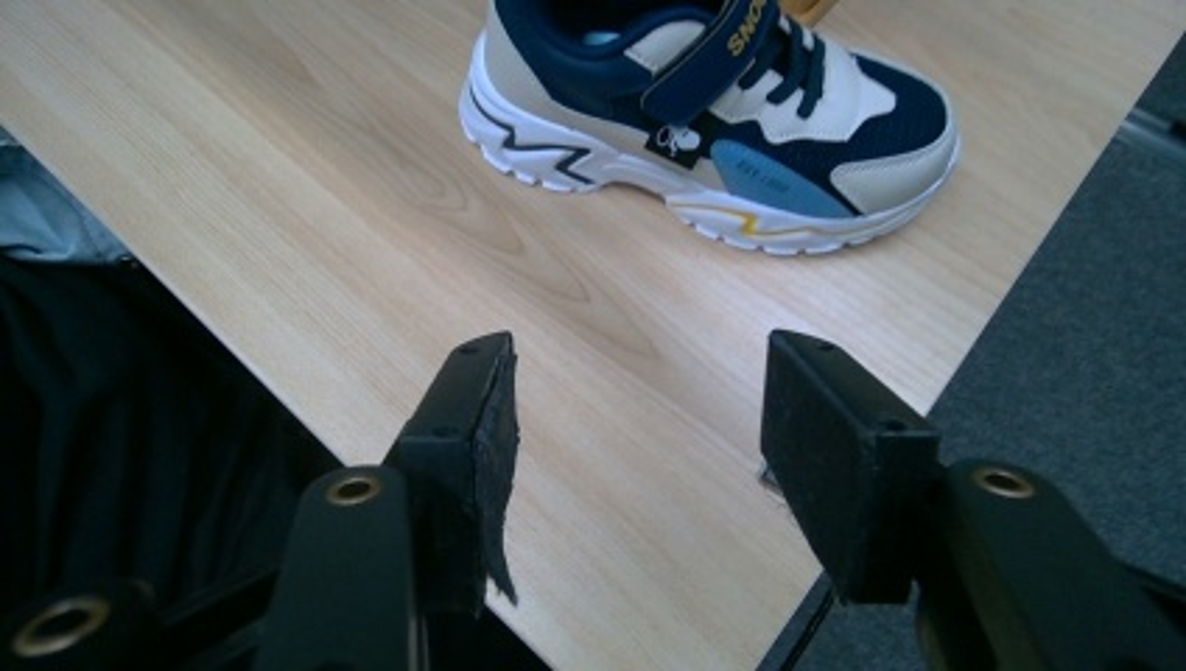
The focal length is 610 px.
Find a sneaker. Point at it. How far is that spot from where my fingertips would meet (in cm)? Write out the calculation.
Where the fingertips would meet: at (639, 382), depth ≈ 11.2 cm
Sneaker: at (689, 99), depth ≈ 22.0 cm
Forward = object depth − fingertip depth = 22.0 − 11.2 = 10.8 cm
Right of the fingertips ≈ 2.7 cm
Down from the fingertips ≈ -9.5 cm
Straight-line distance = √(forward² + right² + down²) = √(10.8² + 2.7² + (-9.5)²) = 14.6 cm
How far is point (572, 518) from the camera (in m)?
0.23
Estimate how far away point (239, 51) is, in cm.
32.6
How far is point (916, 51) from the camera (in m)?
0.32
